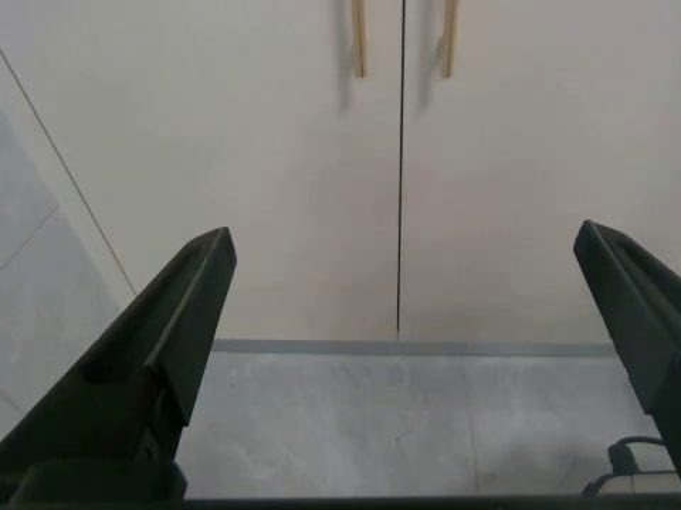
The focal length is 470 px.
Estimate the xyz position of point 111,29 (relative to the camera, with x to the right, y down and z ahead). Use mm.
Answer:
(-205, -203, 429)

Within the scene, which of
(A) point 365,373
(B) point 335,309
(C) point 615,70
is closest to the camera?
(C) point 615,70

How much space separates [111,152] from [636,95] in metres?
0.544

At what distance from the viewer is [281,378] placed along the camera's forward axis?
2.646ft

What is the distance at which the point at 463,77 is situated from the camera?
43.1 centimetres

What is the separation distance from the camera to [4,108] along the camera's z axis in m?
0.495

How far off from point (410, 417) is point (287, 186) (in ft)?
1.441

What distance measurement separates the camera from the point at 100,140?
51.0 cm

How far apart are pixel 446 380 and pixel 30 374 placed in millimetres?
592

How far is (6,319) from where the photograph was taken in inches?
20.66

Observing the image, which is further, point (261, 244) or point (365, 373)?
point (365, 373)

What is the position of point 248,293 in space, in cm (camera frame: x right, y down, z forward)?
(-12.9, 5.5, 66.6)

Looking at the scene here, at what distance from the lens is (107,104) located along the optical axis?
479 millimetres

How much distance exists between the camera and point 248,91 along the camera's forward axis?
1.501ft

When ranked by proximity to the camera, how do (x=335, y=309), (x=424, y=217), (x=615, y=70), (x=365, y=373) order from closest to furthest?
1. (x=615, y=70)
2. (x=424, y=217)
3. (x=335, y=309)
4. (x=365, y=373)

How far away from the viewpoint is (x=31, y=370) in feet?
1.830

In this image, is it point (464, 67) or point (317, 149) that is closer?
point (464, 67)

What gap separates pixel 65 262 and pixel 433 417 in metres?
0.572

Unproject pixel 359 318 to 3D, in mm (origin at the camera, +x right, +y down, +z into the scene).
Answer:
(29, 94, 688)

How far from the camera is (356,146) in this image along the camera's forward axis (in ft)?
1.610

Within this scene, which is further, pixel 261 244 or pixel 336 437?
pixel 336 437

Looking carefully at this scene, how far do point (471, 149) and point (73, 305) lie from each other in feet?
1.733

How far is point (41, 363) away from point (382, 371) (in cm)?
49.5
